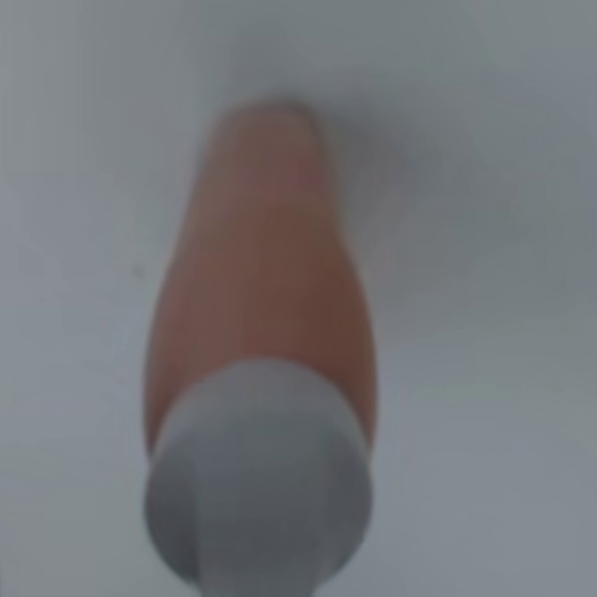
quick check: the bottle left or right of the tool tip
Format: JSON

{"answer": "left"}

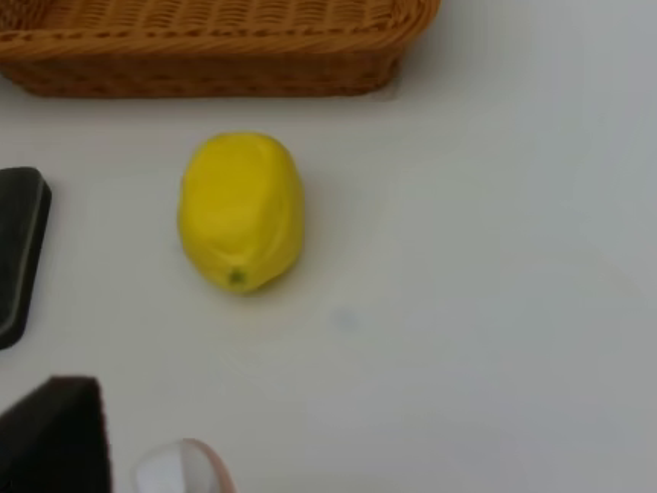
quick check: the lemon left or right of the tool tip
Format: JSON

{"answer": "left"}

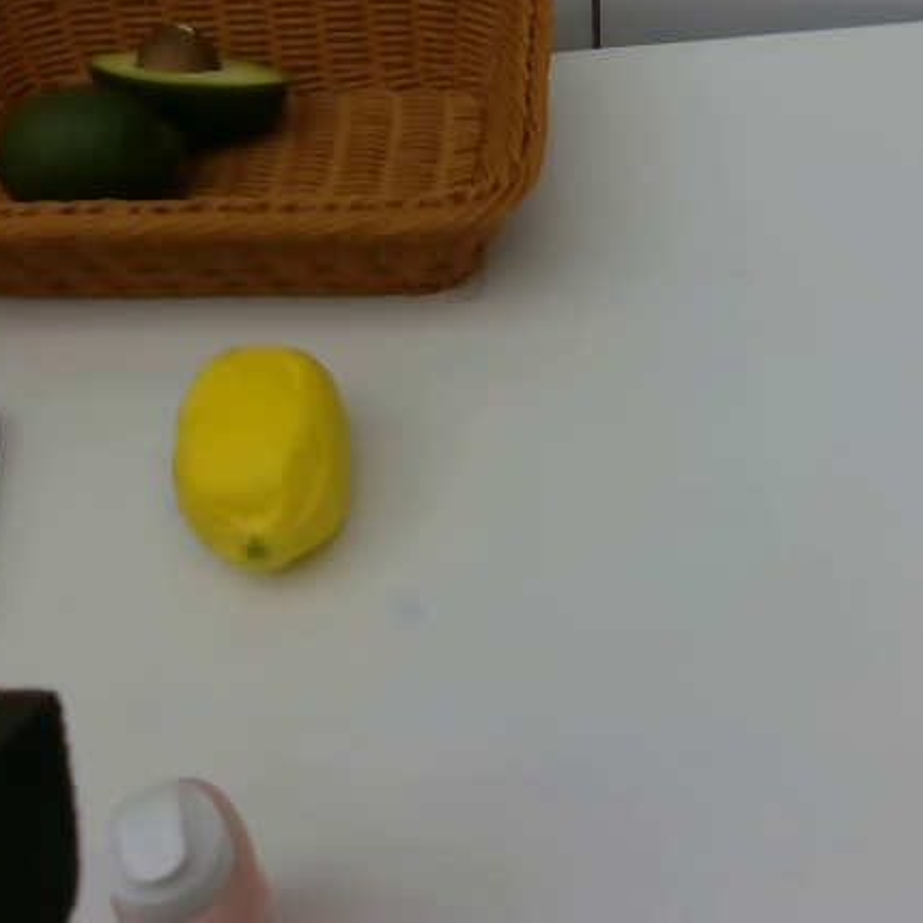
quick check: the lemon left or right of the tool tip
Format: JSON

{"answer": "left"}

